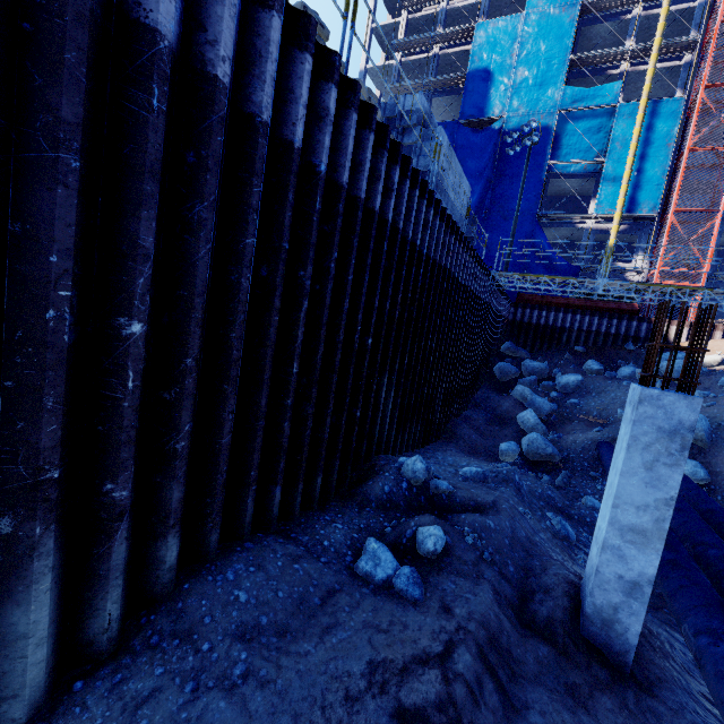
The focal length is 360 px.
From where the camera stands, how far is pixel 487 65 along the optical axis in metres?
31.2

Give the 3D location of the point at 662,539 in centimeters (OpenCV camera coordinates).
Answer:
(372, 219, 448)

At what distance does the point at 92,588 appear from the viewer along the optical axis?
9.37 feet

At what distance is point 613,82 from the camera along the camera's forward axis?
29.7 meters

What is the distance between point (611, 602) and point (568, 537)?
3.93m

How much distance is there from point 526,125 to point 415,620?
2837 centimetres

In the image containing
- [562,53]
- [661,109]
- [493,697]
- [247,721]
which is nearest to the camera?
[247,721]

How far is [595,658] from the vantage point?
4.71m

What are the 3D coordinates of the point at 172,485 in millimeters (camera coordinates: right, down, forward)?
(-1706, 1115, 3260)

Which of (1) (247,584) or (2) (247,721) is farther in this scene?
(1) (247,584)

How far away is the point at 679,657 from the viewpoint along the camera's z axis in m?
5.86

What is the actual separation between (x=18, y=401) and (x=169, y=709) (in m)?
2.50

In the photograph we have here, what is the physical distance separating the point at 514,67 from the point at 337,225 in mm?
36576

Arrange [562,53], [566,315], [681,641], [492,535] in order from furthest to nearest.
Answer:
1. [562,53]
2. [566,315]
3. [681,641]
4. [492,535]

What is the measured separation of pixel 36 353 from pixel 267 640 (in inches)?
121

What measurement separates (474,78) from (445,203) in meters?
30.1

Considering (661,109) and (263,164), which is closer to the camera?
(263,164)

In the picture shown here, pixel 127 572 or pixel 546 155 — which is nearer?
pixel 127 572

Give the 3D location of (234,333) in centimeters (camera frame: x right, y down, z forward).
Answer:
(-125, -28, 355)

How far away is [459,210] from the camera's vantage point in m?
12.0

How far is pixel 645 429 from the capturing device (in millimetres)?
4523

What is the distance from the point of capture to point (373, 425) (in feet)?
23.9

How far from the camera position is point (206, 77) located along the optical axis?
2.86 m
